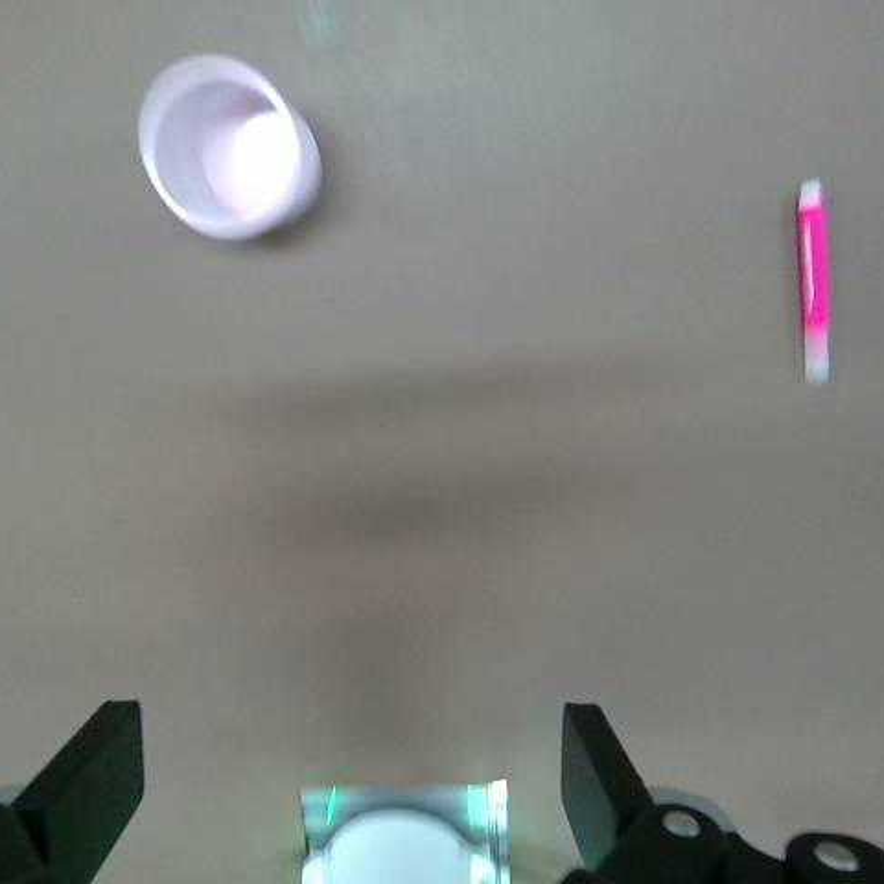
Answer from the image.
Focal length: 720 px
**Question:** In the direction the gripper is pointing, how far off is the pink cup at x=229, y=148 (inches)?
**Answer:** 13.5 in

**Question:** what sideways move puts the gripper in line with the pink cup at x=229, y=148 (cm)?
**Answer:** 10.7 cm left

